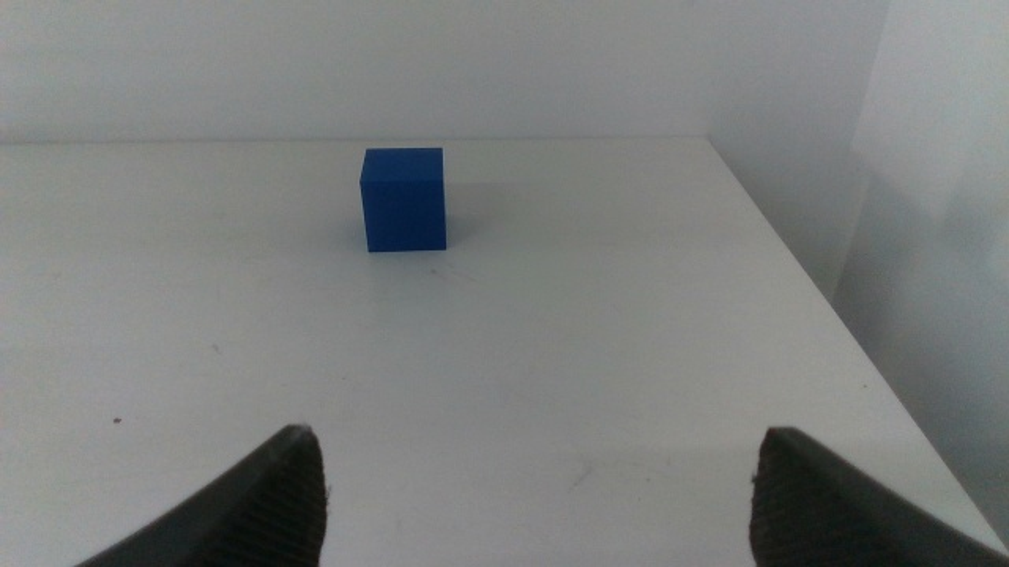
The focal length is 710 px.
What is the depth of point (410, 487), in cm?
30.3
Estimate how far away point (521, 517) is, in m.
0.290
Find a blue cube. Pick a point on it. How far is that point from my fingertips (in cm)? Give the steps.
Where the fingertips would meet: pixel (538, 479), depth ~ 11.9 cm
Blue cube: pixel (404, 170), depth ~ 45.4 cm
Forward = object depth - fingertip depth = 45.4 - 11.9 = 33.5 cm
Right of the fingertips ~ -6.4 cm
Down from the fingertips ~ -10.6 cm
Total distance = sqrt(forward**2 + right**2 + down**2) = sqrt(33.5**2 + (-6.4)**2 + (-10.6)**2) = 35.7 cm
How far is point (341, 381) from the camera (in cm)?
36.1
